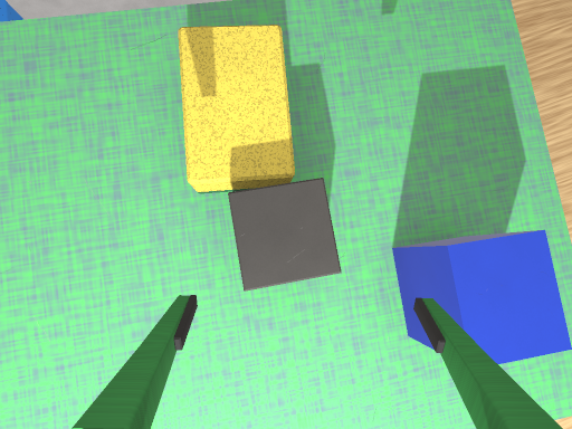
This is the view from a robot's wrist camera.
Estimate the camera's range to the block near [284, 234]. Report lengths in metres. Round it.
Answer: Approximately 0.19 m
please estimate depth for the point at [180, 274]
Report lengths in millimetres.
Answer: Approximately 233 mm
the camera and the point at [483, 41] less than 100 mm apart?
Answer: No
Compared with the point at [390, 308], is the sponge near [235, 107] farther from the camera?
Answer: No
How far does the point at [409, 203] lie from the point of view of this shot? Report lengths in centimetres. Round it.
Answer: Approximately 25 cm
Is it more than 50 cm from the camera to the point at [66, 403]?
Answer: No
